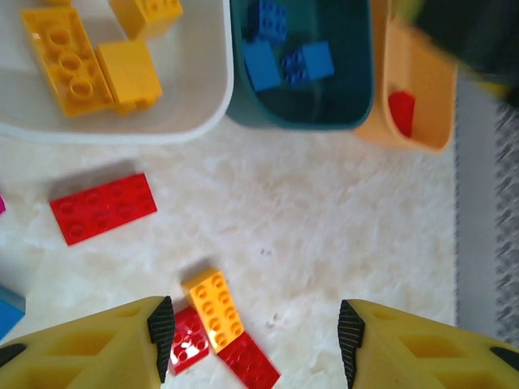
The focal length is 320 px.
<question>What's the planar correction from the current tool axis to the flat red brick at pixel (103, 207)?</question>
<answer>Aligning the claw with the flat red brick at pixel (103, 207) in the gripper frame takes 105 millimeters to the left and 29 millimeters down.</answer>
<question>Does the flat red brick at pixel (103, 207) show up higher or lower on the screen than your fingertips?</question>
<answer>In the picture, the flat red brick at pixel (103, 207) appears higher than the fingertips.</answer>
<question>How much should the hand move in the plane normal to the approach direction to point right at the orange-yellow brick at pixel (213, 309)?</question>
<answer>Go 35 millimeters to the left and 128 millimeters down.</answer>
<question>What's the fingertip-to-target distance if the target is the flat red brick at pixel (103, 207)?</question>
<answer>Roughly 163 millimeters.</answer>
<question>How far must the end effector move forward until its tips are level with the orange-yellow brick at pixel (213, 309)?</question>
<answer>The orange-yellow brick at pixel (213, 309): 127 millimeters.</answer>
